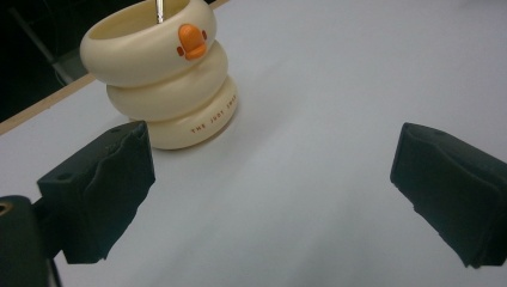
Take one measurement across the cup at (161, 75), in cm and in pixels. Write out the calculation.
Real span ≈ 9.4 cm
Opposite edges: (107, 93), (225, 54)
Apparent span = sqrt((225 - 107)^2 + (93 - 54)^2) = 124 px
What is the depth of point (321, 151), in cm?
19.1
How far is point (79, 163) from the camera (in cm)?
6.7
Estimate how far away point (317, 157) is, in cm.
18.8
